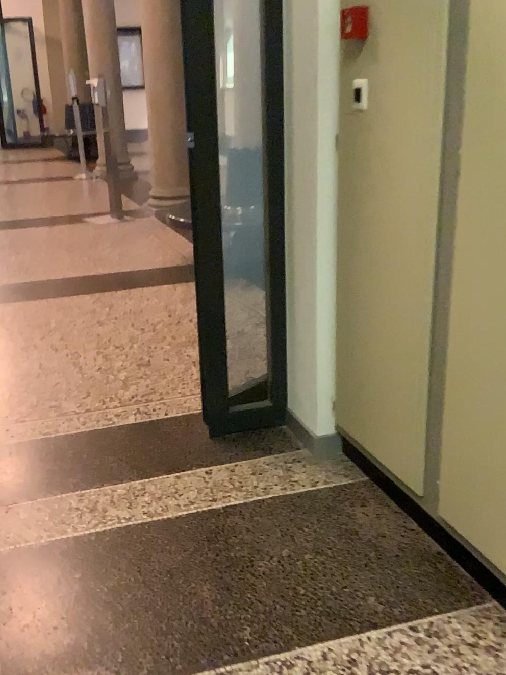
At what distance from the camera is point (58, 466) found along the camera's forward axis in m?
3.01

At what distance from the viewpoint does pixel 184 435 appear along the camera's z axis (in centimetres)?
324

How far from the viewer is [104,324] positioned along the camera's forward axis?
4.62 metres

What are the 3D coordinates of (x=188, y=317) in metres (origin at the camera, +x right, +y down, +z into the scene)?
(-0.37, -0.12, 4.64)

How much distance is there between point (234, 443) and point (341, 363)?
0.55 meters

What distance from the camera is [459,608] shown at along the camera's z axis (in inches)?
86.1

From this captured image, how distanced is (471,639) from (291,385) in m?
1.37

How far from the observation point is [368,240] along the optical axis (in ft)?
8.57

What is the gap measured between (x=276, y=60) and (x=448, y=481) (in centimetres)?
154

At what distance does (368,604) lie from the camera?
2.21 m

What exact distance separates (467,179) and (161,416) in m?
1.80

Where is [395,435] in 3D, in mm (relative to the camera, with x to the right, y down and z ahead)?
(455, 316, 2623)

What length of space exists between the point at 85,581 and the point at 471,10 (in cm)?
182

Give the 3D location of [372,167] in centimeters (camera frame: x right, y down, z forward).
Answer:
(36, -52, 252)

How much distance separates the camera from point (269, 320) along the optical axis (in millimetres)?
3213

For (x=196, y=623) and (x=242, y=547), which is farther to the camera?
(x=242, y=547)

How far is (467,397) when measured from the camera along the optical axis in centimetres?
217

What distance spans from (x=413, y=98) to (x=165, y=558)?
149 centimetres

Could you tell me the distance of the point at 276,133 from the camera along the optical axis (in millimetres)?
2962
